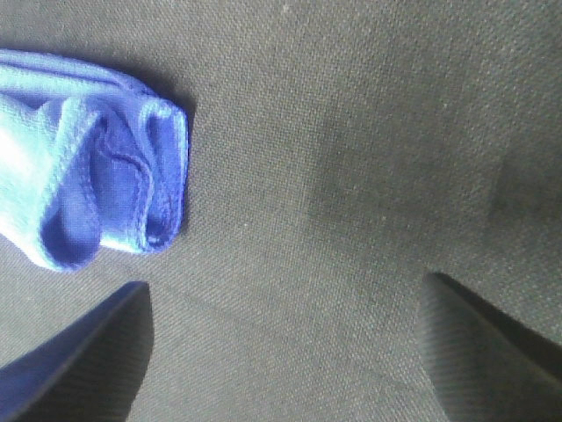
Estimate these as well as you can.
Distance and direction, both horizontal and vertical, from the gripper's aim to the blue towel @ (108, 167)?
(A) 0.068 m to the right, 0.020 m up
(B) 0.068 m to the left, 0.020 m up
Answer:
B
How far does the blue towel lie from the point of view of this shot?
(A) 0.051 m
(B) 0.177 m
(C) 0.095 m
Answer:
B
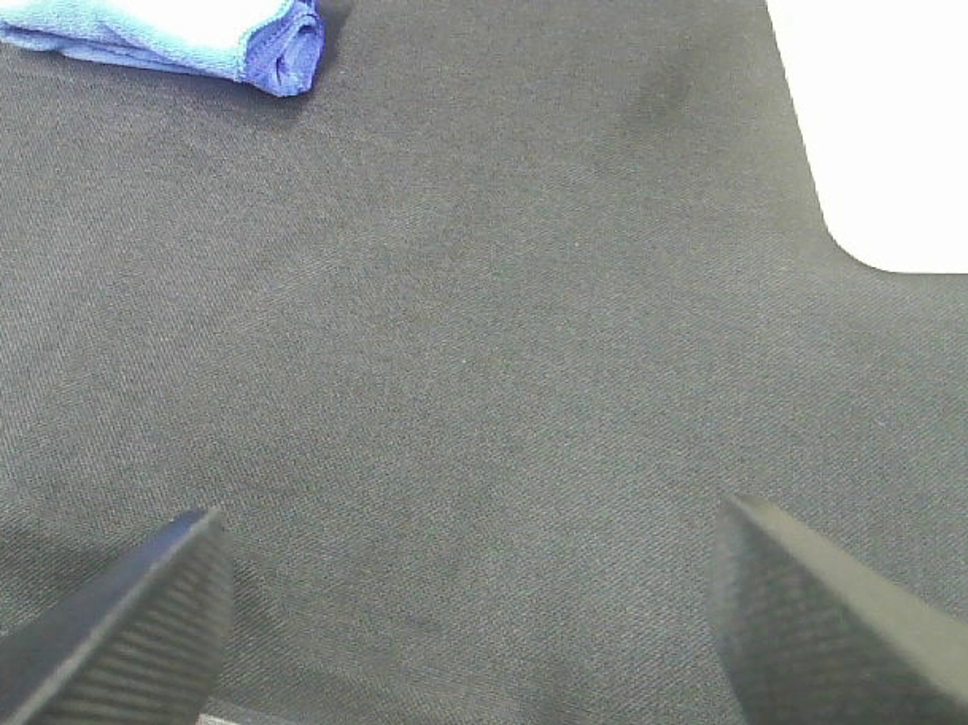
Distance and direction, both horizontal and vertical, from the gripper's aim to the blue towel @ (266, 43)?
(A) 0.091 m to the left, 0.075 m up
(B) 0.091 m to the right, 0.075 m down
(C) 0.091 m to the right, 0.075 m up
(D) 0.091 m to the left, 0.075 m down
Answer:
A
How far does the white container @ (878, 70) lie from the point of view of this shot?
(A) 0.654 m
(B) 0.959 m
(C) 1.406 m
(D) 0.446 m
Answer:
D
